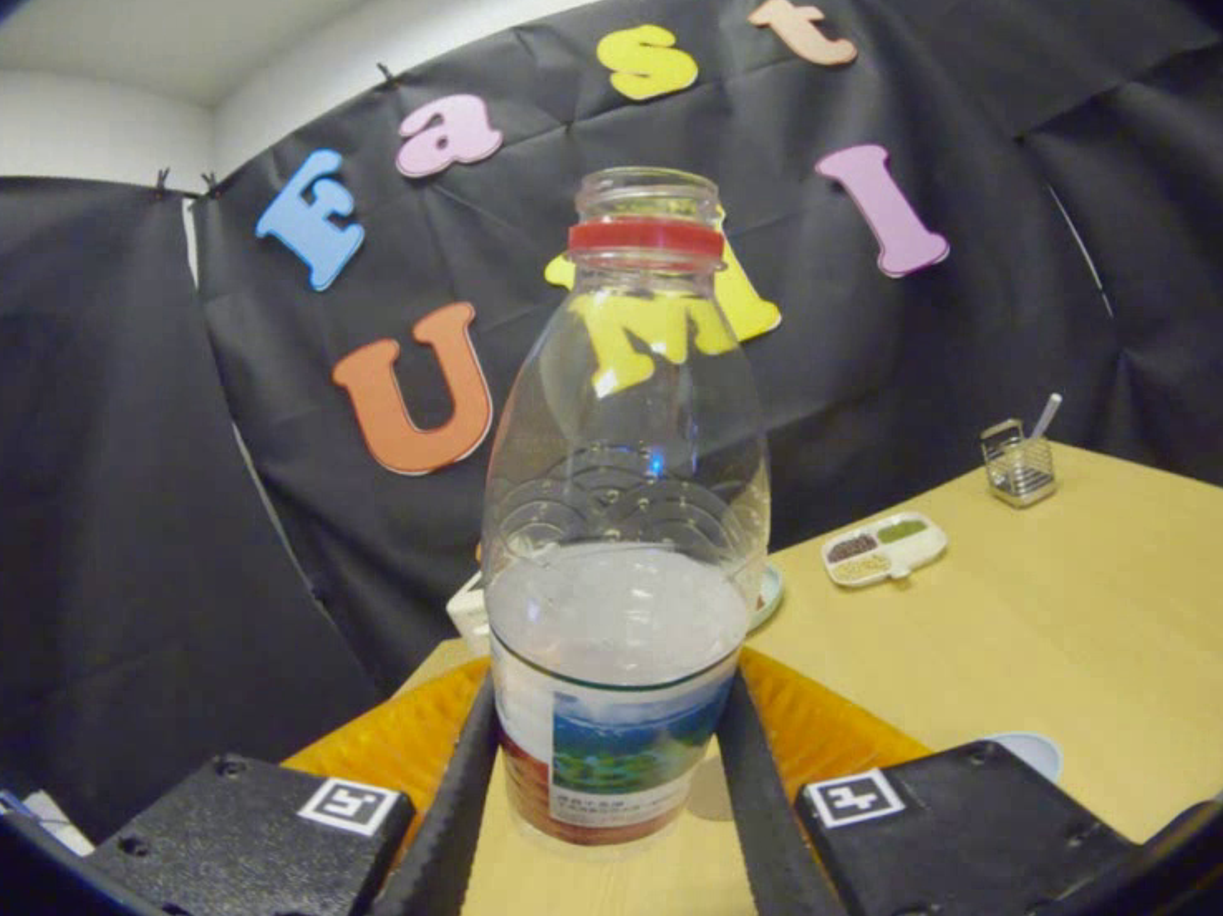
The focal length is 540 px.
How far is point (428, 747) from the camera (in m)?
0.090
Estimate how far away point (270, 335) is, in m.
0.819
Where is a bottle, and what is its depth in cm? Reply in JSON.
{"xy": [627, 489], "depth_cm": 9.1}
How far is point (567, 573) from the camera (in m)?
0.092
